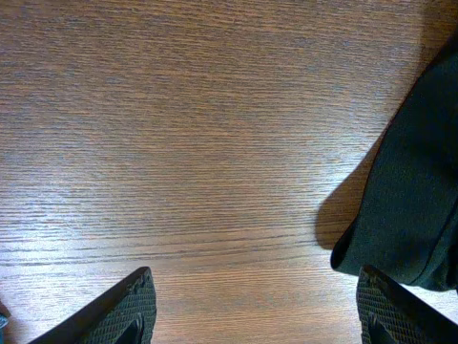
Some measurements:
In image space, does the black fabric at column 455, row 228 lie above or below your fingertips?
above
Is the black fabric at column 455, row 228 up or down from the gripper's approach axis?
down
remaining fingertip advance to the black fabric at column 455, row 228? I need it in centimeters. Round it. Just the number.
10
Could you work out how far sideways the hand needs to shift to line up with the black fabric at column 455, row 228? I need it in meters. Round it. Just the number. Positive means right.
0.14
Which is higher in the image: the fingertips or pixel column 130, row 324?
the fingertips
